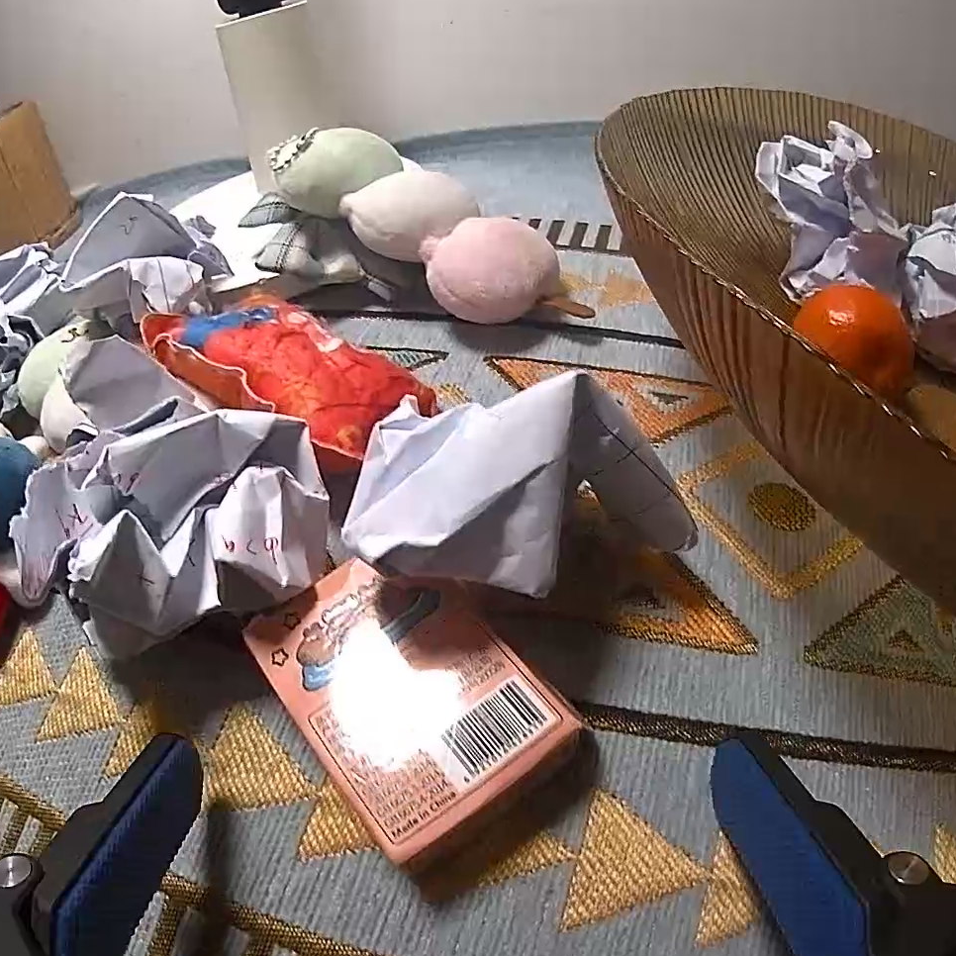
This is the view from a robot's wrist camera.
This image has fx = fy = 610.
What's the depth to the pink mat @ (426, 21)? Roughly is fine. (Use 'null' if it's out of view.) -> null
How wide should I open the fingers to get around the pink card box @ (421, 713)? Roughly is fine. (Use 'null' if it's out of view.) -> 4 centimetres
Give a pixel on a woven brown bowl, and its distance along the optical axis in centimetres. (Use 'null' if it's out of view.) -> (891, 495), 8 centimetres
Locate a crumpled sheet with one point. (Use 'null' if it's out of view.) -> (188, 525)
